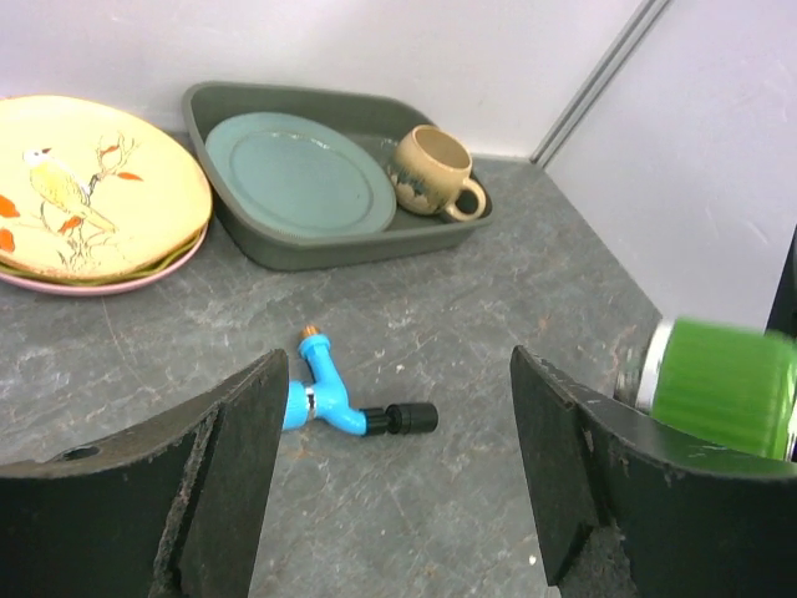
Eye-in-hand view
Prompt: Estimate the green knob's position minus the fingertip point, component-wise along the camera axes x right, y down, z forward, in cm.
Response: [6.5, -0.1, -5.3]

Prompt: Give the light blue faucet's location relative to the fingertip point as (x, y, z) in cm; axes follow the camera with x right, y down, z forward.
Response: [-5.9, 6.1, 24.3]

